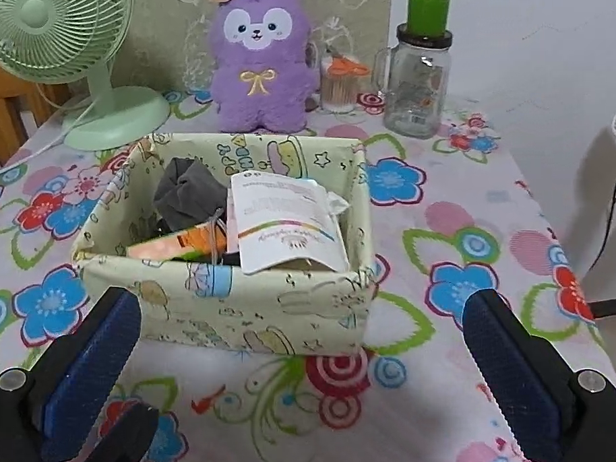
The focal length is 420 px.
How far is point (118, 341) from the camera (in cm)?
9.5
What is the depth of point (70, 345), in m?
0.080
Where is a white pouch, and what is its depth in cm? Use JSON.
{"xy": [288, 218], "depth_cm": 26.4}
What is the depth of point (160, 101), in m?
0.598
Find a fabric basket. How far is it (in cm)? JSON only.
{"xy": [237, 309], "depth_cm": 24.9}
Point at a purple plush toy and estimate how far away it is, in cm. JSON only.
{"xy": [261, 53], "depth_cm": 51.3}
